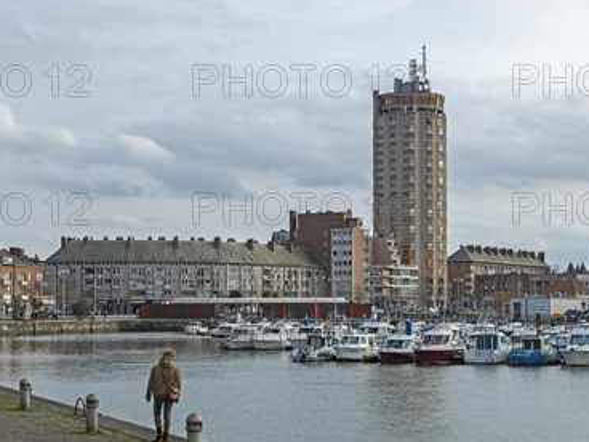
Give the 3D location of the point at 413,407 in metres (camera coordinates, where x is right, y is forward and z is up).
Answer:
(5.80, 57.04, -9.09)

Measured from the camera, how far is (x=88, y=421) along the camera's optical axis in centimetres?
2950

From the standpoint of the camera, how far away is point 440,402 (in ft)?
197

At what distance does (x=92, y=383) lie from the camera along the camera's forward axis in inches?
2937

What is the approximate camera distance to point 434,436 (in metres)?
44.3

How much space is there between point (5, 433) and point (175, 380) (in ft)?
17.4

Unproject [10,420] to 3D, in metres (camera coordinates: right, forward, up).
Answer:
(-7.77, 32.54, -5.46)

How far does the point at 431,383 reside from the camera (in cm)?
7480

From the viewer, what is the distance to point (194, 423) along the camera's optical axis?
2250 cm

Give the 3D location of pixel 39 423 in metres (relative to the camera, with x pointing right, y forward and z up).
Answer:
(-6.80, 31.67, -5.41)

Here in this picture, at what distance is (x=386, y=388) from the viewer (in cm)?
7063

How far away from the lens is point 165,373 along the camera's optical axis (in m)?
26.4

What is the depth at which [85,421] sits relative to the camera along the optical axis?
102 ft
